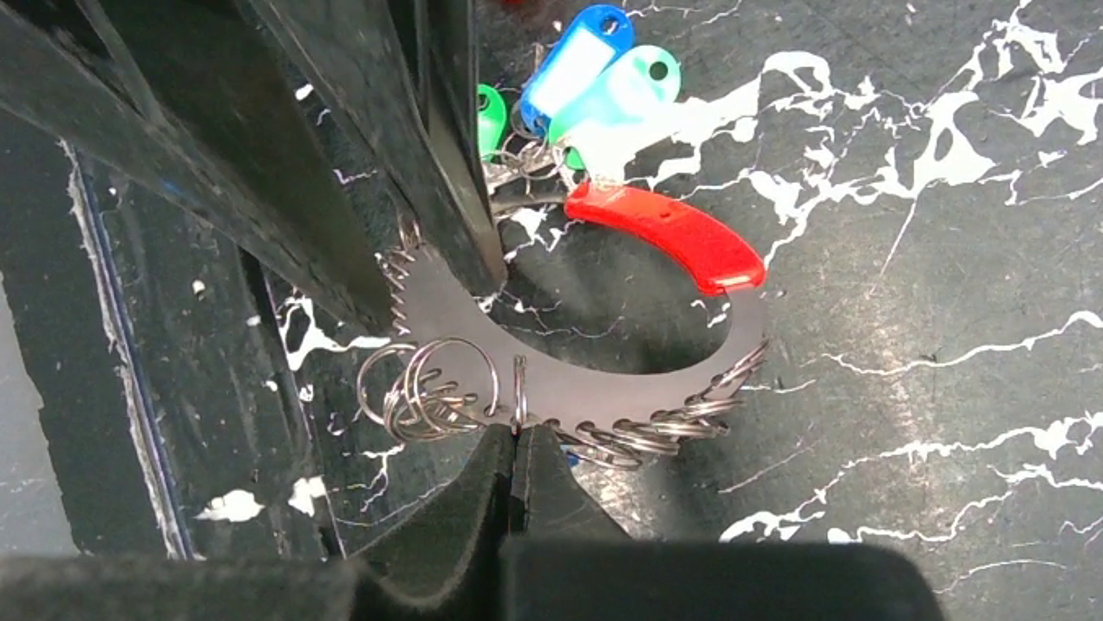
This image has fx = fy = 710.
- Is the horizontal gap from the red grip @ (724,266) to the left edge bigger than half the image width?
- Yes
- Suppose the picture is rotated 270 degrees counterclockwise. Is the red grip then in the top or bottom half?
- Bottom
